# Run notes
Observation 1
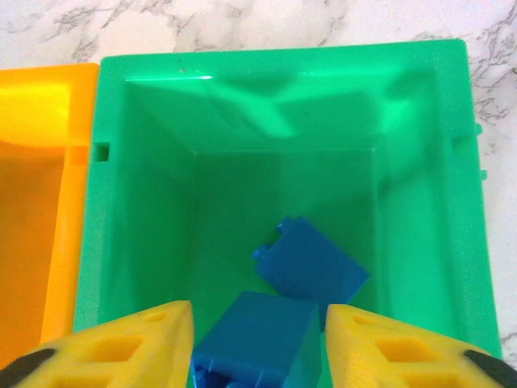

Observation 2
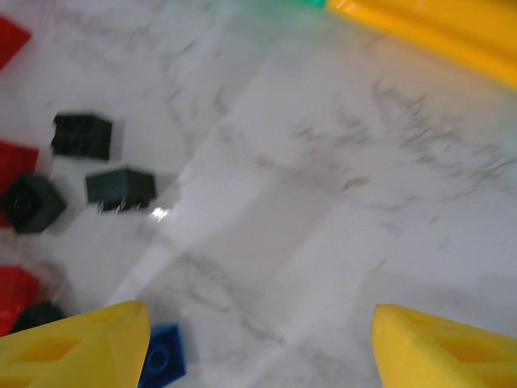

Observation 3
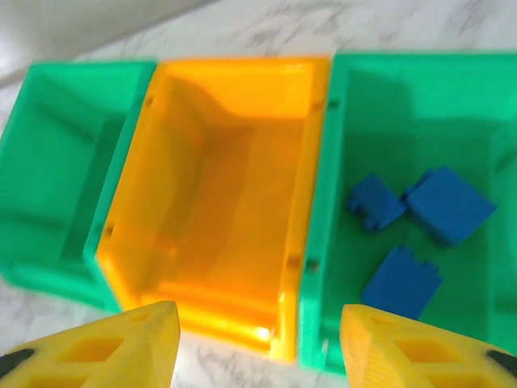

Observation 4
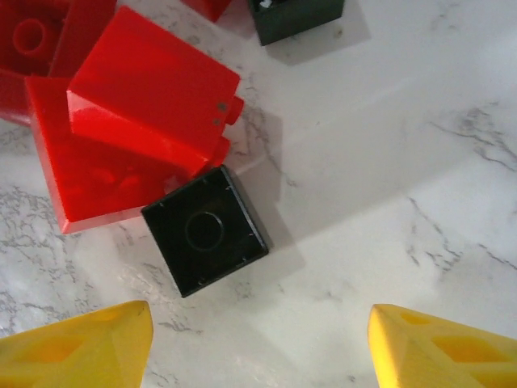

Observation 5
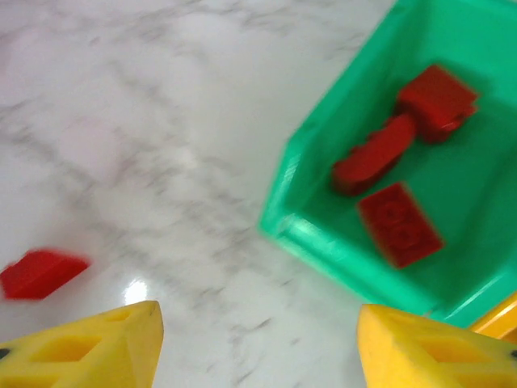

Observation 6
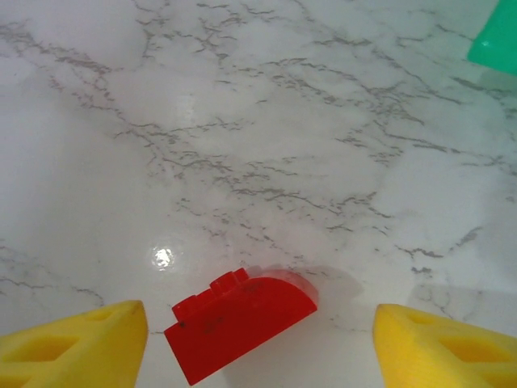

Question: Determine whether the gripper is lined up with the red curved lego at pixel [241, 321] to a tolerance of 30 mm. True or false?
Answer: true

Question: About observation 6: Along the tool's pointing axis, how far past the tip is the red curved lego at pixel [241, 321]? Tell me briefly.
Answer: Around 12 mm forward.

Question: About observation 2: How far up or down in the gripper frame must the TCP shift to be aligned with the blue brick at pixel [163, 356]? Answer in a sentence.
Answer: Go 97 mm down.

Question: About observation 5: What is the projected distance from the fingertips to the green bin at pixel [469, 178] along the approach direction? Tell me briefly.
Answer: About 136 mm along the axis.

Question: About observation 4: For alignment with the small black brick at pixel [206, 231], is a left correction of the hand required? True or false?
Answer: true

